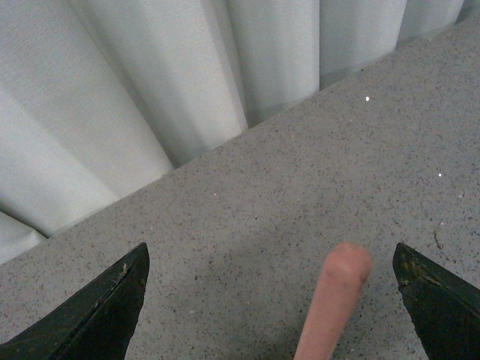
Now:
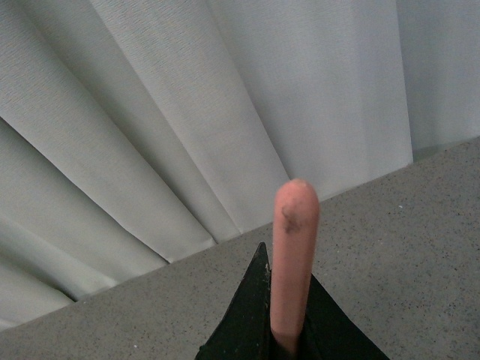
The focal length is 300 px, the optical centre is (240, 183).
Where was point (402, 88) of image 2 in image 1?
[106, 94]
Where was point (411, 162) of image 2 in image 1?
[165, 172]
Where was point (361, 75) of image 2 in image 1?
[6, 85]
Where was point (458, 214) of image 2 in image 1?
[191, 240]
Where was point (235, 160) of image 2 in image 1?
out of view
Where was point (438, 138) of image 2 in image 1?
[199, 140]
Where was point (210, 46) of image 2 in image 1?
out of view
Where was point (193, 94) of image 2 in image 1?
out of view
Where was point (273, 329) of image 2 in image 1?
on the gripper
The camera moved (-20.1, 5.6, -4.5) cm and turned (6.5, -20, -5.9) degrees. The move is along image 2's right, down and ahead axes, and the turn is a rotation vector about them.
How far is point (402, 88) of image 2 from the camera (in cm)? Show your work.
In image 1: (106, 94)
Lens distortion: small
Corrected for the turn = (106, 94) rotated by (-6.5, 20, 5.9) degrees = (227, 129)
Parallax in x = 227 - 402 = -175 px
Pixels from centre = 227 - 240 = -13 px
Depth = (focal length * move right - pixels from centre * move ahead) / parallax = (300 * (-20.1) - (-13) * (-4.5)) / (-175) = (-6030 - 58.5) / (-175) = -6088.5 / (-175) = 34.8 cm
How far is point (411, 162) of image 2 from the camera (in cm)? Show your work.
In image 1: (165, 172)
Lens distortion: small
Corrected for the turn = (165, 172) rotated by (-6.5, 20, 5.9) degrees = (271, 204)
Parallax in x = 271 - 411 = -140 px
Pixels from centre = 271 - 240 = 31 px
Depth = (focal length * move right - pixels from centre * move ahead) / parallax = (300 * (-20.1) - 31 * (-4.5)) / (-140) = (-6030 - (-139.5)) / (-140) = -5890.5 / (-140) = 42.1 cm
